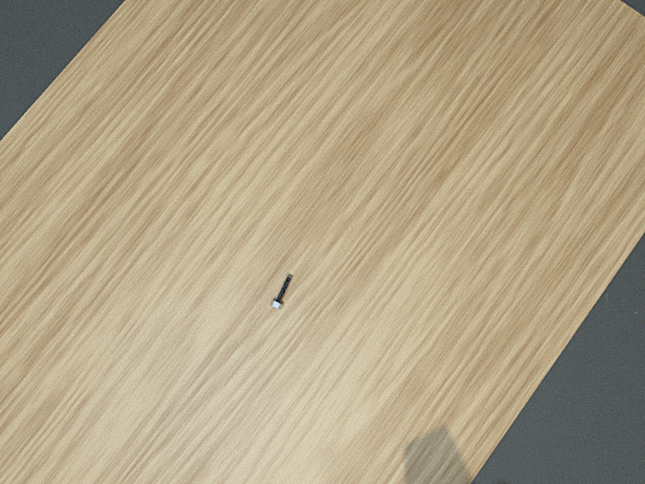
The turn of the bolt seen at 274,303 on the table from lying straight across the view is 65°.
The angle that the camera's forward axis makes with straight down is 7°.
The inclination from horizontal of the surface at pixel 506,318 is 0°.
